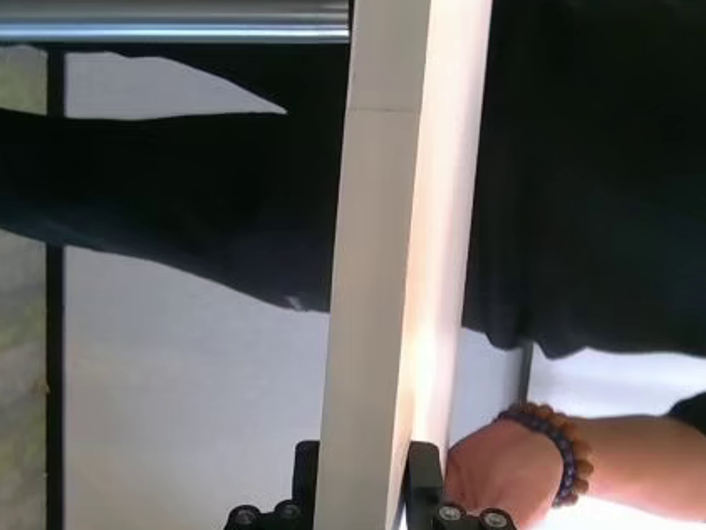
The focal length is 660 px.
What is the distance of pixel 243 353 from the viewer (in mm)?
1327

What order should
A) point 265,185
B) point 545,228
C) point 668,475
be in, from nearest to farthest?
point 668,475, point 545,228, point 265,185

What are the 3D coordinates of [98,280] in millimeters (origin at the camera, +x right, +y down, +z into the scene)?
(-535, 33, 1359)

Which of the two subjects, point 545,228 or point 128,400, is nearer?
point 545,228

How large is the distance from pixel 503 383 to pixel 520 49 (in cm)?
80.0

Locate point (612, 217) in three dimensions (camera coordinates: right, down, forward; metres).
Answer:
(0.214, -0.039, 0.558)

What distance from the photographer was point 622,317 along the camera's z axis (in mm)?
595

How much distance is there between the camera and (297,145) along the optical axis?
651 millimetres

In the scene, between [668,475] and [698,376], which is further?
[698,376]

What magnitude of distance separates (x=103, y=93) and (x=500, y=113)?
1005 mm

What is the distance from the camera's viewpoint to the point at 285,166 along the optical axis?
649 mm

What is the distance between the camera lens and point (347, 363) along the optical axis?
12.6cm

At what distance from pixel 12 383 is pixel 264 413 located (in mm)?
506

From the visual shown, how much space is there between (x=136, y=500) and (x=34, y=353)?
1.271 ft

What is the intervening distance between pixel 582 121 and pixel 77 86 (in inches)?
43.67

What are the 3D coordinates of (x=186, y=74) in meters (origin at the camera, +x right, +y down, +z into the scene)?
(-0.330, -0.378, 1.304)

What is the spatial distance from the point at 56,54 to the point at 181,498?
0.962m

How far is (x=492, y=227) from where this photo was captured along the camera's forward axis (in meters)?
0.598

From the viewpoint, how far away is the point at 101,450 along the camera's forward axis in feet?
4.594

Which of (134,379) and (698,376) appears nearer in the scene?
(698,376)

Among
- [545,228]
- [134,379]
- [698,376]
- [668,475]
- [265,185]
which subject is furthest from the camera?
[134,379]

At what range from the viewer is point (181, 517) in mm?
1390

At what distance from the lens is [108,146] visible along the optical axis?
708 millimetres
